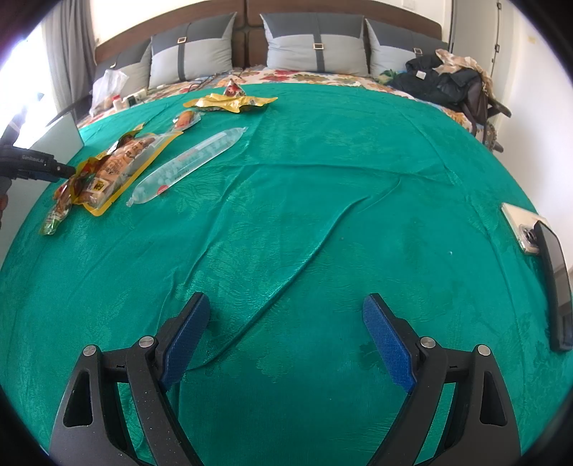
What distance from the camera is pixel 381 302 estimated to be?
9.5cm

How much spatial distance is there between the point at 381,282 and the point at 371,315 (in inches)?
1.21

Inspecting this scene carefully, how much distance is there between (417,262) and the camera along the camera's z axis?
128mm

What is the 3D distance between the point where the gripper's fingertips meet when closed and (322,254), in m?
0.035

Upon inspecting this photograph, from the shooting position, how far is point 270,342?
102 millimetres

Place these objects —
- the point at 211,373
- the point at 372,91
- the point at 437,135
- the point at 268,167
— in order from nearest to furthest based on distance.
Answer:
1. the point at 211,373
2. the point at 268,167
3. the point at 437,135
4. the point at 372,91

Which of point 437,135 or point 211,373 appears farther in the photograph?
point 437,135

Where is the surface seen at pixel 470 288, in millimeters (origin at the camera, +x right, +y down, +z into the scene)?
(133, 36, 112)

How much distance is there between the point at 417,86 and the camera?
0.721 m

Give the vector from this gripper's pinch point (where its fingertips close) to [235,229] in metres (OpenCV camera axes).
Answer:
(-0.034, -0.041, 0.019)

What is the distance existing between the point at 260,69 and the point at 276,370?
129.9 centimetres

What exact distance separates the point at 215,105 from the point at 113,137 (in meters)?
0.231

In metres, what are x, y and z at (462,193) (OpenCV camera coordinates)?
(0.191, -0.046, 0.175)

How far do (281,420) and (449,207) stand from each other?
21.0cm

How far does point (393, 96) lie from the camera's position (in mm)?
396

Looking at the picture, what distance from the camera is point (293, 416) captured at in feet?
0.255

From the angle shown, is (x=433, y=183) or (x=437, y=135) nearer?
(x=433, y=183)

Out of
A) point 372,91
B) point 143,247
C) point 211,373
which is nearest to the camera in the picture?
point 211,373

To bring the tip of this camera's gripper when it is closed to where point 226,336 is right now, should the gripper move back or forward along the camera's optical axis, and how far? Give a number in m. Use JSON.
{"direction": "back", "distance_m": 0.025}

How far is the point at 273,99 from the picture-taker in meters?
0.287

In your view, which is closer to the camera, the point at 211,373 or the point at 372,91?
the point at 211,373

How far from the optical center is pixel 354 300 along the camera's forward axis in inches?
4.53

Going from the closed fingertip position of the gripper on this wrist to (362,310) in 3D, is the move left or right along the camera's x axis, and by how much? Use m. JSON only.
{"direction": "right", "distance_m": 0.042}

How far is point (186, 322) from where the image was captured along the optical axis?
80 millimetres

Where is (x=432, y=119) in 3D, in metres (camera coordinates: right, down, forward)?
(0.302, -0.237, 0.323)

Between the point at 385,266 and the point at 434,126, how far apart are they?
34.8cm

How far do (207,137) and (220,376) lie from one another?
0.255 metres
